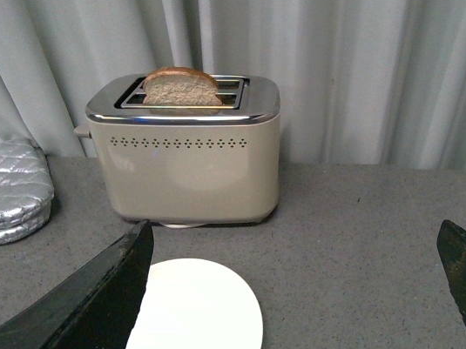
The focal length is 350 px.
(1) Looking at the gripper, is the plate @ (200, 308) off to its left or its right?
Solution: left
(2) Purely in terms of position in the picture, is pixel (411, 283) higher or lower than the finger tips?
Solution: lower
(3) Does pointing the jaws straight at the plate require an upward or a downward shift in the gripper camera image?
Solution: down
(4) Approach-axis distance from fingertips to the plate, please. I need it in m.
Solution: 0.175
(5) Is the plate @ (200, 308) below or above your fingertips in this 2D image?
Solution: below
